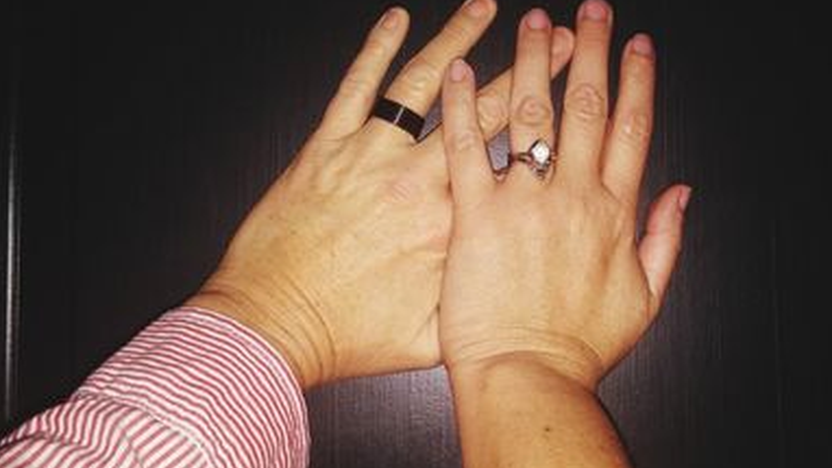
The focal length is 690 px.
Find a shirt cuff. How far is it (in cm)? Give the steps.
Position in the image: (216, 399)
Edges: (133, 340), (306, 464)
Size in the image = √((306 − 133)² + (464 − 340)²) = 213 px
Physical size ≈ 9.8 cm
Distance = focal length × physical size / size in the image = 690 × 9.8 / 213 = 31.7 cm
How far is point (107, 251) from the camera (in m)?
0.447
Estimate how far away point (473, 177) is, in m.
0.412
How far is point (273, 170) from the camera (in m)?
0.448
